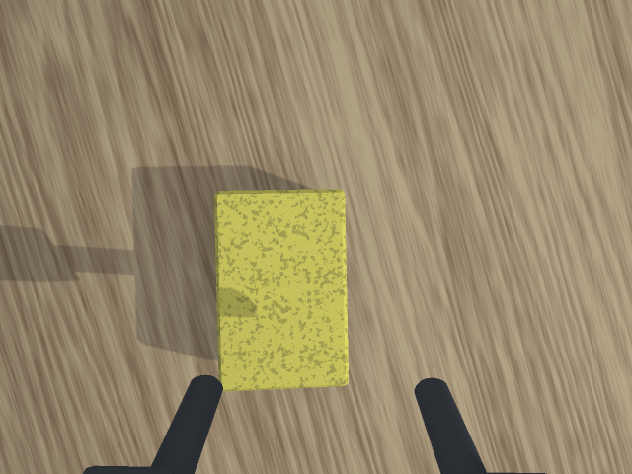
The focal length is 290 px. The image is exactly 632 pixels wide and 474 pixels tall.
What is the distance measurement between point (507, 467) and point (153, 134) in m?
0.296

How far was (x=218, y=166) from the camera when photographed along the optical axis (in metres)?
0.172

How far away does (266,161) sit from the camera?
173 mm

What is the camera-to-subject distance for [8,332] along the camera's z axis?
16.7 centimetres

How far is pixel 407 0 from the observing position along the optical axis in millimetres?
176

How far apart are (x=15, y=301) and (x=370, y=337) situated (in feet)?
0.682

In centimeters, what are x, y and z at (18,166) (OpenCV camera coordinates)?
(-17.1, -4.0, 16.7)

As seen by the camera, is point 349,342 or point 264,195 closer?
point 264,195

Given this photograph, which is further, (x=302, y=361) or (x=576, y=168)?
(x=576, y=168)

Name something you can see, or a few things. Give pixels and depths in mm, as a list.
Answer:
- sponge (281, 288): 145 mm

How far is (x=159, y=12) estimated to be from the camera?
16.9 cm

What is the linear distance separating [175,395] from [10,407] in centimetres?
9.3

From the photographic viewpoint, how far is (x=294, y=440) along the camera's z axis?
17.6 centimetres

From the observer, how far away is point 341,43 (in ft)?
0.573

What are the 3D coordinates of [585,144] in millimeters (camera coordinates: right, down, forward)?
(168, -58, 182)

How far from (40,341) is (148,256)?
0.078 meters

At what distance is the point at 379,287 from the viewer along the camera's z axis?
177mm

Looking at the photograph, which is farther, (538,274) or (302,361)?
(538,274)
